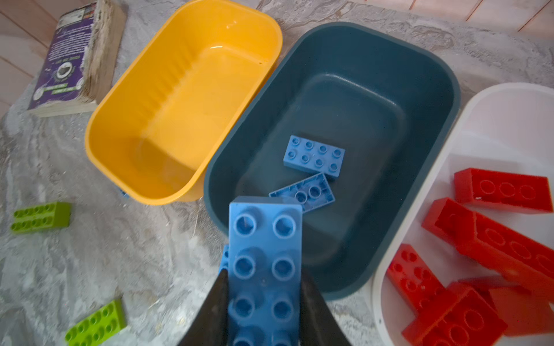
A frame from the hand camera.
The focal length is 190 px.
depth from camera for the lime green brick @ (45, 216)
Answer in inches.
10.0 inches
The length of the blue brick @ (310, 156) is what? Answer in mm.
63 millimeters
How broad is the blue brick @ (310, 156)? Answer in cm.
3.5 centimeters
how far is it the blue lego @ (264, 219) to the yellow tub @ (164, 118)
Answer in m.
0.272 meters
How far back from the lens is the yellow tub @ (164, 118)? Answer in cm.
29.1 centimeters
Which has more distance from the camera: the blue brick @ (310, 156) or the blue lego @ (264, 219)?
the blue brick
